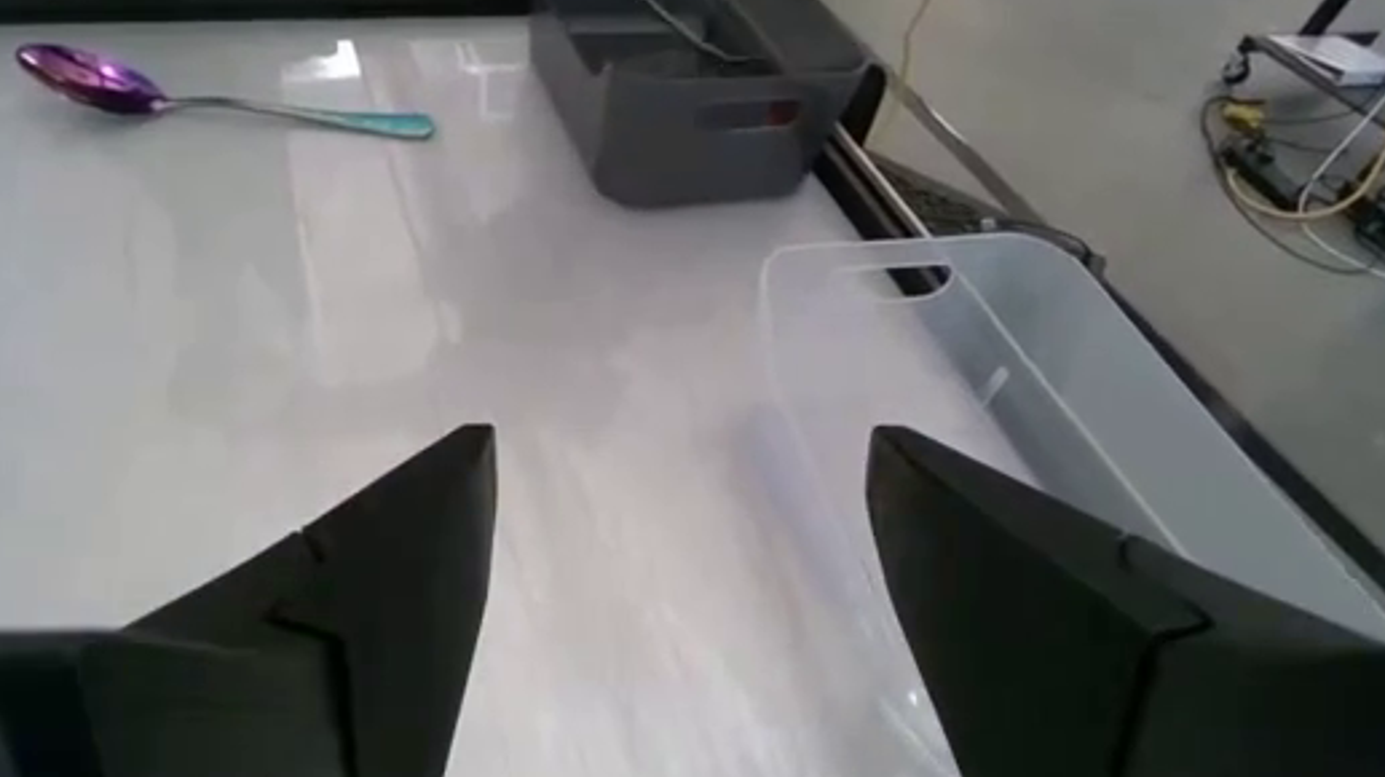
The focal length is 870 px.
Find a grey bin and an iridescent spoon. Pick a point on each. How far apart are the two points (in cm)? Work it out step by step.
Grey bin: pixel (697, 127), depth: about 44.3 cm
Iridescent spoon: pixel (79, 73), depth: about 43.9 cm
Gap in the image plane: about 31.6 cm
Depth gap = 44.3 - 43.9 = 0.4 cm
Straight-line distance = sqrt(gap in the image plane^2 + depth gap^2) = sqrt(31.6^2 + 0.4^2) = 31.6 cm
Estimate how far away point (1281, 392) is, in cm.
171.7
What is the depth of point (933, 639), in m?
0.089
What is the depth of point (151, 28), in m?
0.518
